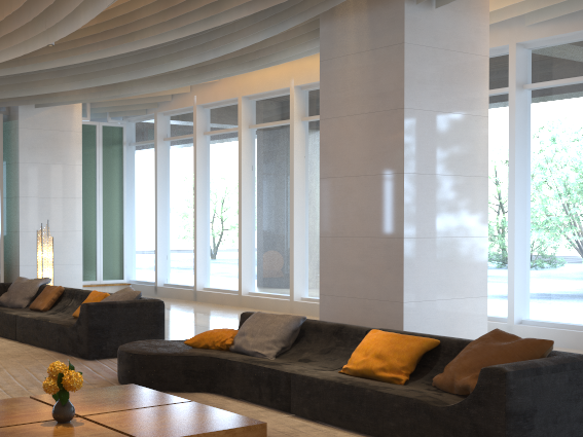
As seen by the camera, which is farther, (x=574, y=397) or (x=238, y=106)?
(x=238, y=106)

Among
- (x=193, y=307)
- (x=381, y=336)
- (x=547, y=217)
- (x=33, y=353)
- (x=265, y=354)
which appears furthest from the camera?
(x=193, y=307)

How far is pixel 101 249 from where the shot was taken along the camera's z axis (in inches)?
703

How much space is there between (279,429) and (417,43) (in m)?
4.46

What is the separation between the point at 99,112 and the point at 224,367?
38.5ft

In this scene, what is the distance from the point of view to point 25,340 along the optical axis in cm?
1022

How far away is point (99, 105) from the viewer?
17.7 meters

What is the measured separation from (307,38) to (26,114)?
290 inches

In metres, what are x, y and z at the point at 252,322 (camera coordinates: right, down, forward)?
(-0.33, 0.87, 7.58)

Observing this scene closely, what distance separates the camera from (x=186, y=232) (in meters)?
16.9

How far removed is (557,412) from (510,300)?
18.6 ft

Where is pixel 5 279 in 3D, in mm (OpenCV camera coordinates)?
(-5358, 1136, 16834)

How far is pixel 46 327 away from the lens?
9748 millimetres

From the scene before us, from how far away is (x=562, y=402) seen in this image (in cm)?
532

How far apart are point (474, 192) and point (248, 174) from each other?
20.7 ft

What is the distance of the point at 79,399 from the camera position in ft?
19.4

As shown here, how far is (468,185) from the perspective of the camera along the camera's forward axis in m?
9.44

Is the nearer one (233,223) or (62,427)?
(62,427)

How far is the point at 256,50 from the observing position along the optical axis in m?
12.2

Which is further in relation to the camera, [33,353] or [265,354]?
[33,353]

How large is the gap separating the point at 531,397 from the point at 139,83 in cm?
1051

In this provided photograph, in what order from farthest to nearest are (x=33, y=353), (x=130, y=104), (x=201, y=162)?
(x=130, y=104) → (x=201, y=162) → (x=33, y=353)

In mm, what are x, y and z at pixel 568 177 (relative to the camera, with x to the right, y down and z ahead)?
(3139, -464, 10549)
